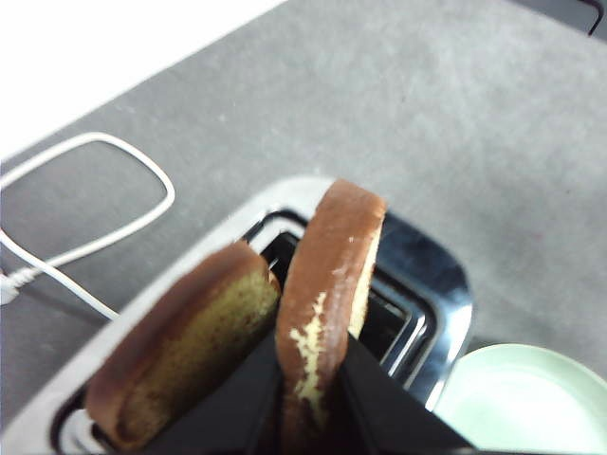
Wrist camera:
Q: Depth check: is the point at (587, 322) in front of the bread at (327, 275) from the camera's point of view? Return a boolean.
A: false
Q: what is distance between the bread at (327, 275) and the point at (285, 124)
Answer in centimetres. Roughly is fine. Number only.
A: 52
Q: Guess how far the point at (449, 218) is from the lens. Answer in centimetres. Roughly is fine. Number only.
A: 51
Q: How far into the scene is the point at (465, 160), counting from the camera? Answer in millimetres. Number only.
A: 567
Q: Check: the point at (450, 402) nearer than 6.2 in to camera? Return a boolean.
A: false
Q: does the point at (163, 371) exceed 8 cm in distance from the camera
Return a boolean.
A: true
